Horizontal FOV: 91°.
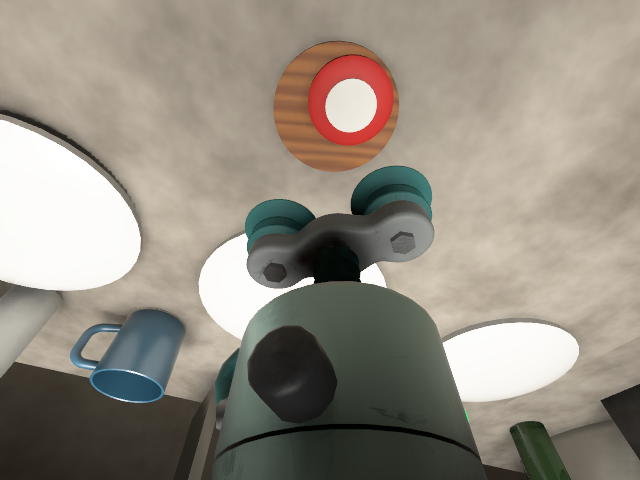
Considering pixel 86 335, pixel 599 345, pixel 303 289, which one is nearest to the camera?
pixel 303 289

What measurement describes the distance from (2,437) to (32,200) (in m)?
1.168

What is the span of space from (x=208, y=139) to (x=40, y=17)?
0.135 meters

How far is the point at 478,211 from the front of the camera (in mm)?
323

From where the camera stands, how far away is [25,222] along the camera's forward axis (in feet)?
0.991

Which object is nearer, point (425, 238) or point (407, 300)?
point (407, 300)

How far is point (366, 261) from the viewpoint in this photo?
115 millimetres

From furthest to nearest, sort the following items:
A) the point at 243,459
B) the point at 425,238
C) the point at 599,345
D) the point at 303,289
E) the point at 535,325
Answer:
the point at 599,345
the point at 535,325
the point at 425,238
the point at 303,289
the point at 243,459

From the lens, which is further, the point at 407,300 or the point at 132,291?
the point at 132,291

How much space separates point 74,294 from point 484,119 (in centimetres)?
51.9

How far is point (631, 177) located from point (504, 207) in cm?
11.2

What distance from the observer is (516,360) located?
465mm

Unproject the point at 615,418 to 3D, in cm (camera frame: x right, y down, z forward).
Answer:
(52.1, 31.5, 55.1)

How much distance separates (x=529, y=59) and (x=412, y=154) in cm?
10.6

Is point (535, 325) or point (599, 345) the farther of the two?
point (599, 345)

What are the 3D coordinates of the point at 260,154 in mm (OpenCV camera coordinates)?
(-55, -79, 288)

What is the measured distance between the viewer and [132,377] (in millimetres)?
429

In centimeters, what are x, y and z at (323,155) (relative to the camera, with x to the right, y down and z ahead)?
(0.3, -7.6, 28.2)

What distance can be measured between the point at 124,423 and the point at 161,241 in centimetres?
113.0

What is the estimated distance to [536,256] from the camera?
36.0cm

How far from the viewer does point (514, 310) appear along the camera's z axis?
0.422m

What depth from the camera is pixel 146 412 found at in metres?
1.169

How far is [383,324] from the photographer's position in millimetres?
61
